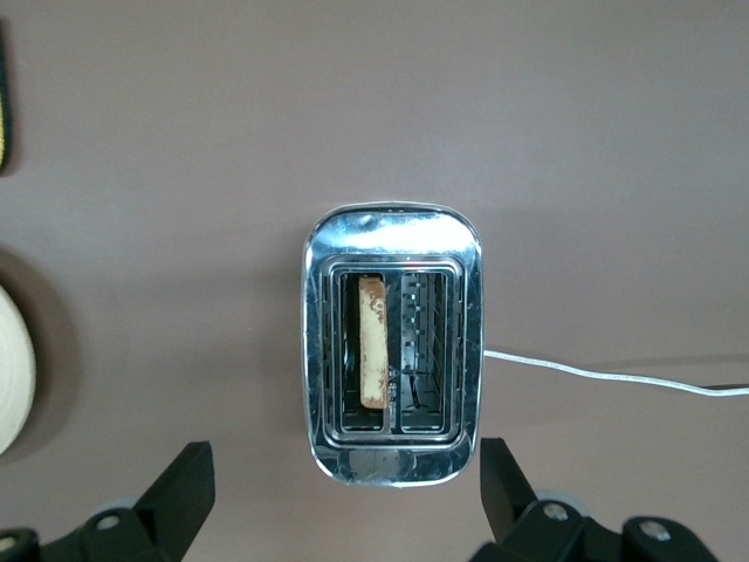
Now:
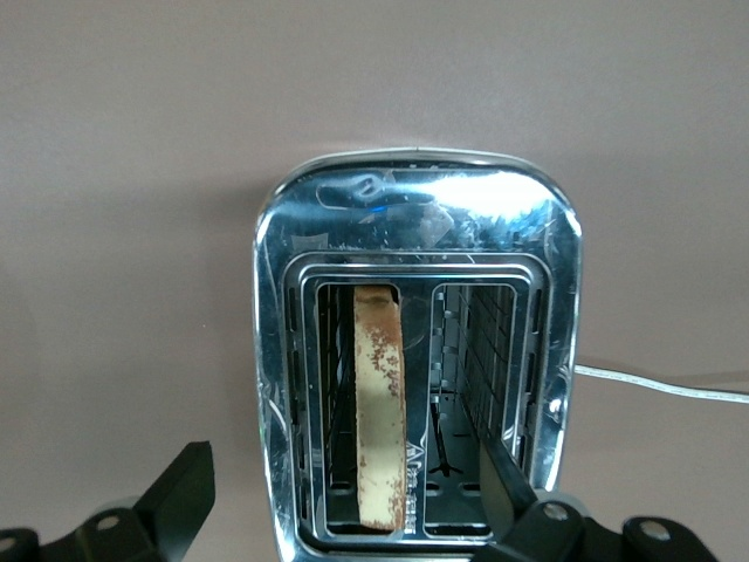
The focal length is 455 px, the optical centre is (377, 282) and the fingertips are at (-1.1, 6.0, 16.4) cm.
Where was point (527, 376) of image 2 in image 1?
[457, 327]
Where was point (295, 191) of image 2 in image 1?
[329, 223]
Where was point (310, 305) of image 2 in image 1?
[336, 284]
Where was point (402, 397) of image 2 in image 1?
[385, 324]
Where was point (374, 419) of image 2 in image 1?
[370, 335]
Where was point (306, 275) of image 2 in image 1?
[333, 269]
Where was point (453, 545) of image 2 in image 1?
[420, 438]
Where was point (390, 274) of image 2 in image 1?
[379, 267]
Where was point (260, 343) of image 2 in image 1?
[306, 308]
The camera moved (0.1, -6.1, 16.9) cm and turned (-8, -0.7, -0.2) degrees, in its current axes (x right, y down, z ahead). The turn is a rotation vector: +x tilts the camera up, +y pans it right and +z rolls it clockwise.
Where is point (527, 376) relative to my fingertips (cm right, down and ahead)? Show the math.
Match in image 1: (457, 327)
Lens distortion: small
Without the rotation = (457, 327) rotated by (8, 0.7, 0.2) degrees = (462, 264)
Parallax in y = 264 - 376 = -112 px
Pixels from centre = 264 - 282 = -18 px
Depth = (focal length · move down - pixels from centre · move ahead) / parallax = (455 · (-6.1) - (-18) · 16.9) / (-112) = (-2775.5 - (-304.2)) / (-112) = -2471.3 / (-112) = 22.1 cm
Right of the camera = (x - centre x) · depth / focal length = (527 - 377) · 22.1 / 455 = 7.3 cm
Down from the camera = (y - centre y) · depth / focal length = (376 - 282) · 22.1 / 455 = 4.6 cm
Offset = (right, down, depth) - fingertips = (7.3, 4.6, 22.1) - (-1.1, 6.0, 16.4) = (8.4, -1.4, 5.7) cm
Between the fingers? no
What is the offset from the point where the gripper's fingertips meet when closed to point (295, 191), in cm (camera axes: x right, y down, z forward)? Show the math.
Match in image 1: (329, 223)
Lens distortion: small
Without the rotation = (329, 223) rotated by (8, 0.7, 0.2) degrees = (334, 157)
Parallax in x = 334 - 295 = 39 px
Pixels from centre = 334 - 377 = -43 px
Depth = (focal length · move right - pixels from centre · move ahead) / parallax = (455 · 0.1 - (-43) · 16.9) / 39 = (45.5 - (-726.7)) / 39 = 772.2 / 39 = 19.8 cm
Right of the camera = (x - centre x) · depth / focal length = (295 - 377) · 19.8 / 455 = -3.6 cm
Down from the camera = (y - centre y) · depth / focal length = (191 - 282) · 19.8 / 455 = -4.0 cm
Offset = (right, down, depth) - fingertips = (-3.6, -4.0, 19.8) - (-1.1, 6.0, 16.4) = (-2.5, -10.0, 3.4) cm
Between the fingers? no
